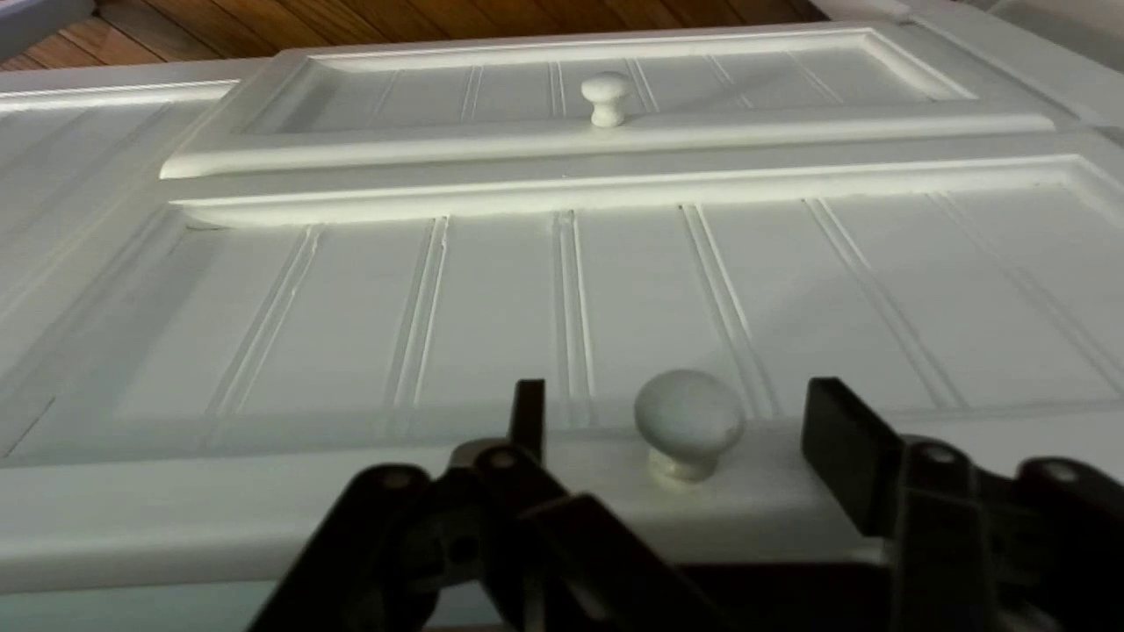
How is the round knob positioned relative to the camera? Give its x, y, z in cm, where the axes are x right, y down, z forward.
(3.1, 2.5, 16.2)
